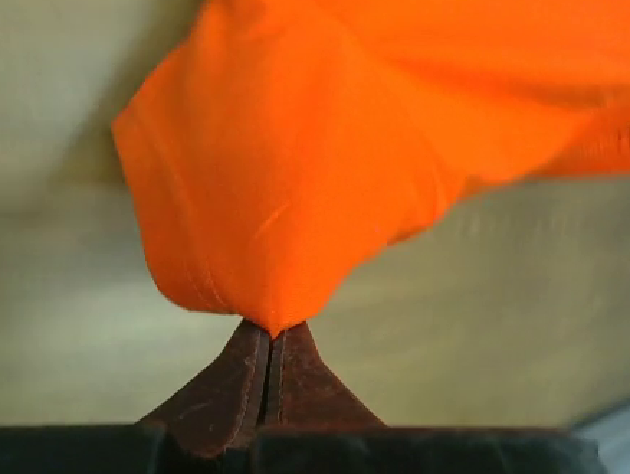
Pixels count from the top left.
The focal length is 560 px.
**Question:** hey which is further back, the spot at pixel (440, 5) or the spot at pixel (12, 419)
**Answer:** The spot at pixel (440, 5)

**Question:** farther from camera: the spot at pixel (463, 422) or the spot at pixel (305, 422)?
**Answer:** The spot at pixel (463, 422)

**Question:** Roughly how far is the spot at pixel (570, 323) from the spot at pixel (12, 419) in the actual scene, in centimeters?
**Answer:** 45.5 cm

